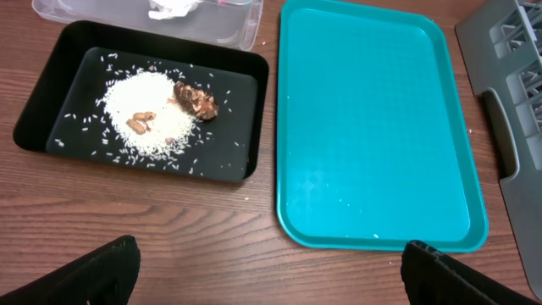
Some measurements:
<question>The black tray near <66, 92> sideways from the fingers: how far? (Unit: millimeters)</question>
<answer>Left: 268 millimeters.</answer>
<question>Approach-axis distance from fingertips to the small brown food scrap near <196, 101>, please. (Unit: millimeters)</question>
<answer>Approx. 285 millimeters.</answer>
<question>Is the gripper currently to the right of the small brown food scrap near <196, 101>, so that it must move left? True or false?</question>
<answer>True.</answer>
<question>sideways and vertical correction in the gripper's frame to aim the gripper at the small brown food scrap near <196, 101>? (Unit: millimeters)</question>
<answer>Left: 99 millimeters, down: 26 millimeters.</answer>
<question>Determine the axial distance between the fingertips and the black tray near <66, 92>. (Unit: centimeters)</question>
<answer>Approx. 28.3 centimeters.</answer>
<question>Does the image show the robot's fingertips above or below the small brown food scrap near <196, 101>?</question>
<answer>Below.</answer>
